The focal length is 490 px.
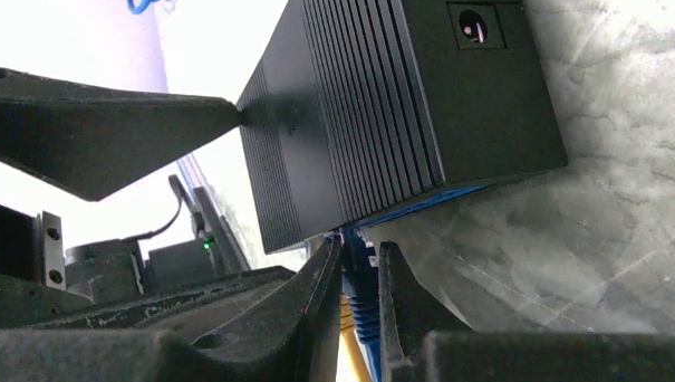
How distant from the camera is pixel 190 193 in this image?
0.577 metres

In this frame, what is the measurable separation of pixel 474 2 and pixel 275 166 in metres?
0.095

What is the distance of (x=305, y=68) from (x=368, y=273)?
58mm

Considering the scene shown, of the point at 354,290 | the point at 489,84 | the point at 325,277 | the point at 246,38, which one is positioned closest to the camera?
the point at 489,84

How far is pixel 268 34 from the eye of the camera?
0.776 ft

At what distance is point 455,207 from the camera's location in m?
0.128

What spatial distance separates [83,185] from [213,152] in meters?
0.238

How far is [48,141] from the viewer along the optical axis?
0.183m

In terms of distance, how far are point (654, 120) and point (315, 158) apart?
0.081 meters

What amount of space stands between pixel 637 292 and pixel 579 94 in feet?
0.123

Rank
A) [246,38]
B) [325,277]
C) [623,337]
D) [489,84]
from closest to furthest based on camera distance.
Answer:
1. [623,337]
2. [489,84]
3. [325,277]
4. [246,38]

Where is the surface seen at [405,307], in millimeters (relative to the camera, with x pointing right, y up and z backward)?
(13, -22, -90)

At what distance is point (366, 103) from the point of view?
0.099 m

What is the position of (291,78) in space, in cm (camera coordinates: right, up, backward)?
(-1.3, 3.2, -13.9)

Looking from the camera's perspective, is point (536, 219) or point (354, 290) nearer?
point (536, 219)

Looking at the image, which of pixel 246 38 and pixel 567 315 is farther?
pixel 246 38

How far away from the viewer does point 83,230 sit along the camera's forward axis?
0.688 m

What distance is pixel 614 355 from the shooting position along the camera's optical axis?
3.1 cm

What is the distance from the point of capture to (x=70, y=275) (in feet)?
1.304

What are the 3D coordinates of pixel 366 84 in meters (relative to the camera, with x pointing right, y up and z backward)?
(0.006, 0.022, -0.098)

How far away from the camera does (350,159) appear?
10.9cm

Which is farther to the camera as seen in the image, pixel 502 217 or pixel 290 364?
pixel 502 217
